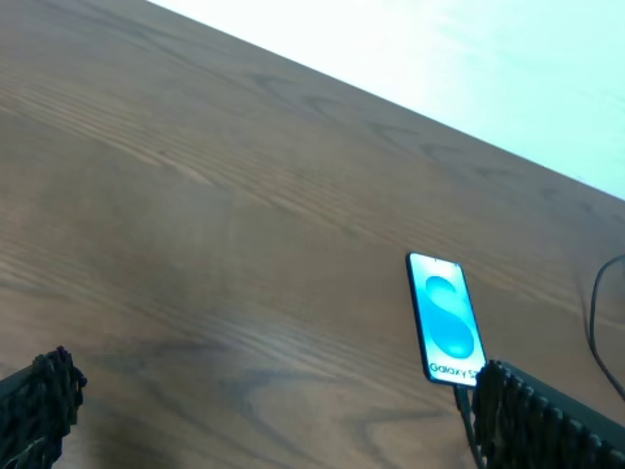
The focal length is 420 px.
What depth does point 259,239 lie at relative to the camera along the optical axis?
17.77 inches

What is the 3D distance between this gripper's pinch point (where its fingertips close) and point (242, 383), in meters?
0.277

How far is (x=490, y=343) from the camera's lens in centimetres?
49.2

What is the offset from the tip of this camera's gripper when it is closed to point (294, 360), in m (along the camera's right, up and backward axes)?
(-0.008, -0.080, -0.288)

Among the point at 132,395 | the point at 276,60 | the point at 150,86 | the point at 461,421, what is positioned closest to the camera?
the point at 132,395

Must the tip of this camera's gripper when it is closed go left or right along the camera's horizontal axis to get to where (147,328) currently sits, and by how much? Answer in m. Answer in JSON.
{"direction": "left", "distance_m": 0.130}

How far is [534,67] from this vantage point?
69.7cm

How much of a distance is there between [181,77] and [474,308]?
482mm

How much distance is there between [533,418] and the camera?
0.081m

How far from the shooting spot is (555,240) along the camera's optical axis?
68.3 centimetres

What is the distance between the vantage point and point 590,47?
67.2cm

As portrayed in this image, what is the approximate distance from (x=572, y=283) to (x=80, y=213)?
2.106 ft

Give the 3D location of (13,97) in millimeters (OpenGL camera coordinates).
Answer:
(-327, 150, -433)

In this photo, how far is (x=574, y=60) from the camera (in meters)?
0.687

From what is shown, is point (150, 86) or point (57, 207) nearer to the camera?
point (57, 207)

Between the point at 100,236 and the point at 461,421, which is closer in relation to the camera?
the point at 100,236

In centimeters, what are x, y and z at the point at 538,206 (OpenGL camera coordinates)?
(36.9, 4.6, -72.4)

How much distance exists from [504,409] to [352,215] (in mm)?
446

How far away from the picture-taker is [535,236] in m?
0.666

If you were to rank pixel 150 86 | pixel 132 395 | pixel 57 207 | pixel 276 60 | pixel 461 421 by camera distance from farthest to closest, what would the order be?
1. pixel 276 60
2. pixel 150 86
3. pixel 461 421
4. pixel 57 207
5. pixel 132 395

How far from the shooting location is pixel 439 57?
69.7cm

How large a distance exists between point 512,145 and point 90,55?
710 millimetres

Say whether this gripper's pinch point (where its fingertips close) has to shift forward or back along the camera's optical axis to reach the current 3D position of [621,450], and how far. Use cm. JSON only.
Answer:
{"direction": "back", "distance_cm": 3.2}

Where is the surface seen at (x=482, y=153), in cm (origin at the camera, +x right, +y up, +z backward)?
(29.6, 14.3, -76.6)

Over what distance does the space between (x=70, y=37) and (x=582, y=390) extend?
76.3 cm

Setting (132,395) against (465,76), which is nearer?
(132,395)

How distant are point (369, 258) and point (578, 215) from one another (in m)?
0.473
